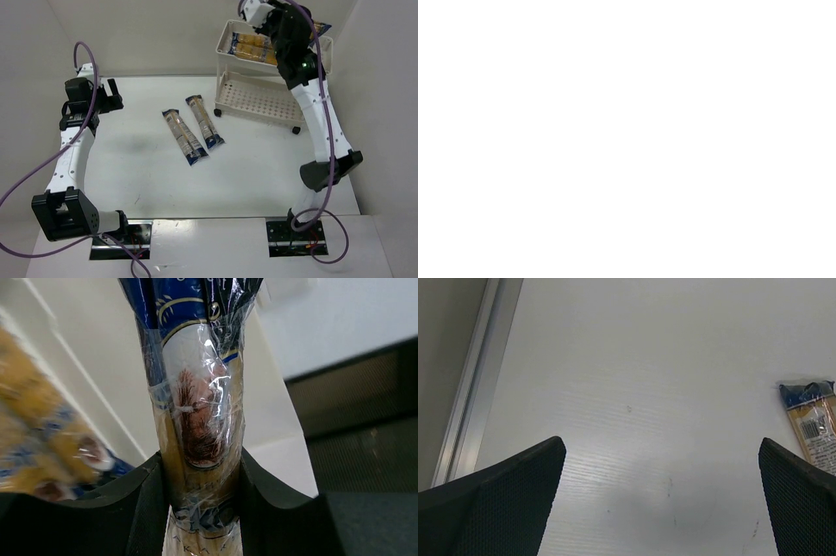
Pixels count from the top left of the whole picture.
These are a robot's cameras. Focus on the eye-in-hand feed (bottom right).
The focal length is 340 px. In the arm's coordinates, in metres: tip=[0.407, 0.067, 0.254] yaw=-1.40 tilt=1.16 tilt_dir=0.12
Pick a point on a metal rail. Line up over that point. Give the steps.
Metal rail: at (484, 360)
Spot straight below the gripper: (645, 477)
Error right in the picture ≈ -0.193 m
Error up in the picture ≈ 0.134 m
Picture right, in the arm's axes = (cos(yaw), sin(yaw)) = (cos(-1.40), sin(-1.40)) = (0.170, -0.985)
Picture up, in the arm's axes = (-sin(yaw), cos(yaw)) = (0.985, 0.170)
Move = error right × picture right + error up × picture up = -0.193 × (0.170, -0.985) + 0.134 × (0.985, 0.170) = (0.099, 0.213) m
New position = tip + move = (0.407, 0.067) + (0.099, 0.213) = (0.506, 0.280) m
Distance to move = √(0.099² + 0.213²) = 0.235 m
Already lined up (within 0.02 m)? 0.235 ≥ 0.02, so no
